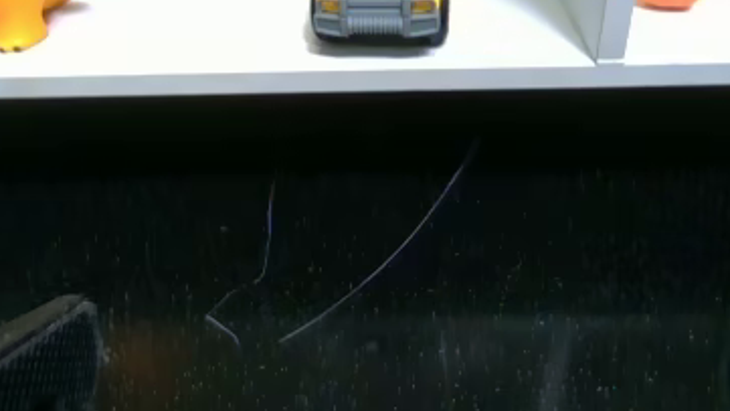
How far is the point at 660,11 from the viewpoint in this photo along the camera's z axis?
31.7cm

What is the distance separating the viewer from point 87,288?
1.071ft

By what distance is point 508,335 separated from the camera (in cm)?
29.4

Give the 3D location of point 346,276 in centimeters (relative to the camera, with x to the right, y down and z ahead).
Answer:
(-0.9, 3.4, 32.7)

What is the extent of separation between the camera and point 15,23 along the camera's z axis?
0.317 m

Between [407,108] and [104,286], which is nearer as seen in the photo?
[104,286]

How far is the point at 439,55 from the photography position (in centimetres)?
29.9

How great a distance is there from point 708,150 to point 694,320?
145mm

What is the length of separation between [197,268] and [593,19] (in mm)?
226

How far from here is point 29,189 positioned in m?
0.394

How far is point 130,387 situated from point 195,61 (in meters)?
0.146

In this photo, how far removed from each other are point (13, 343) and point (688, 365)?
26.6 centimetres

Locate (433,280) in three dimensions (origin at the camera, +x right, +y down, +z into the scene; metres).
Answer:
(0.033, 0.035, 0.322)

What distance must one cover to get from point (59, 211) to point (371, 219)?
0.178 metres

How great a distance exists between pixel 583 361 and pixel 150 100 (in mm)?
337

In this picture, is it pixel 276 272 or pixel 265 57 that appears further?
pixel 276 272

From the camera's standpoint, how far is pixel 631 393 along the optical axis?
268 mm

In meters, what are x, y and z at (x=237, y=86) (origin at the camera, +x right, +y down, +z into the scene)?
(-0.059, -0.056, 0.301)

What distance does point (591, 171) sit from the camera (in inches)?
15.17

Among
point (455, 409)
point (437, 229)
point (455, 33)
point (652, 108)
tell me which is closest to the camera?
point (455, 409)

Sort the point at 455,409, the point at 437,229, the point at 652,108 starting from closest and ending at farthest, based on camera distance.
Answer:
1. the point at 455,409
2. the point at 437,229
3. the point at 652,108

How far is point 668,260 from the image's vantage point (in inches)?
12.79

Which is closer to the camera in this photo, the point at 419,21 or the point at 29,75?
the point at 419,21
